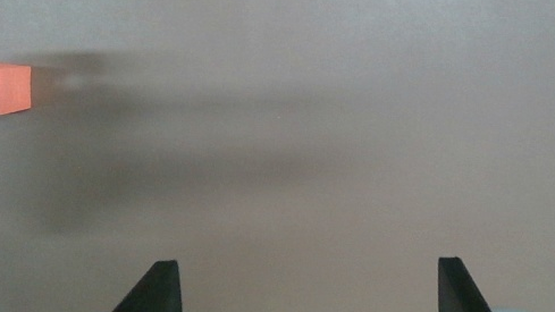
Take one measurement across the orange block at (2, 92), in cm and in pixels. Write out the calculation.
Physical span ≈ 6.7 cm
Edge pixels: (2, 64), (2, 114)
Apparent span = 114 − 64 = 50 px
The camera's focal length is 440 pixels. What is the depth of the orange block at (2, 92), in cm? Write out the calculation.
Depth = focal length × physical span ÷ apparent span = 440 × 6.7 ÷ 50 = 59.0 cm
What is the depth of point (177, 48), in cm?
62.7
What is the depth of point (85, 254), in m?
0.68
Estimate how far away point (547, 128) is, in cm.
62.7
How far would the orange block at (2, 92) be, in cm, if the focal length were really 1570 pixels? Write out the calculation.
Depth = focal length × physical span ÷ apparent span = 1570 × 6.7 ÷ 50 = 210.4 cm
